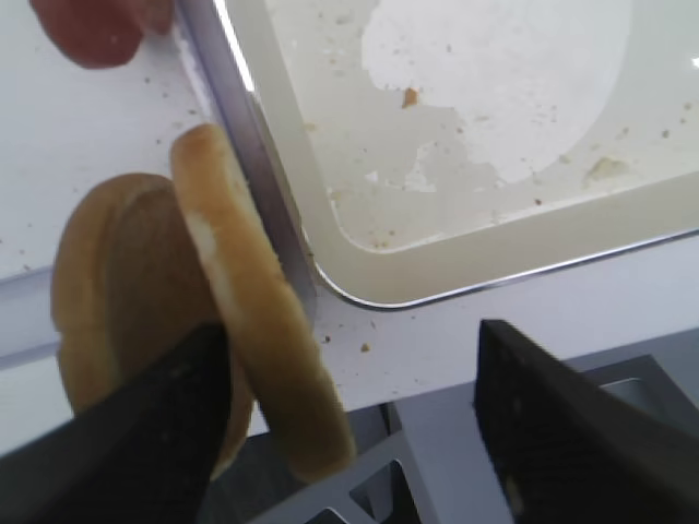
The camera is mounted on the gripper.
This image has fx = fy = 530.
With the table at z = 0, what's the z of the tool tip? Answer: 83 millimetres
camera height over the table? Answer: 183 millimetres
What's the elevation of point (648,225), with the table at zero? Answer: 20 millimetres
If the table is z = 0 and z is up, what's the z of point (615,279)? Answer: 0 millimetres
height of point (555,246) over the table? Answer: 19 millimetres
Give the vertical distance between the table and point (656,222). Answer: 19 millimetres
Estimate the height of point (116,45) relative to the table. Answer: 39 millimetres
